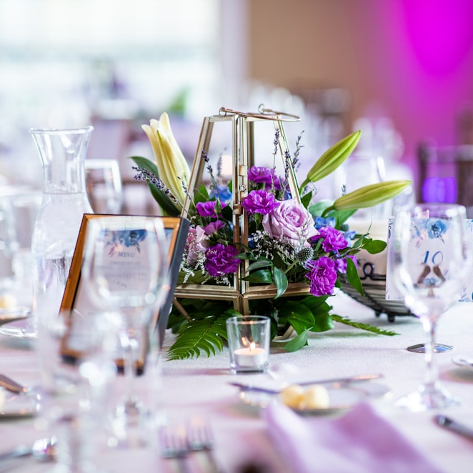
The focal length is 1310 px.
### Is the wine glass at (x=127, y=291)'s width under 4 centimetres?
no

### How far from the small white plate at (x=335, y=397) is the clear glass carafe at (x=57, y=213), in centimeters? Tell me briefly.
Around 45 centimetres.

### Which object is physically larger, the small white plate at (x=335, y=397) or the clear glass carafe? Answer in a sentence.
The clear glass carafe comes out bigger.

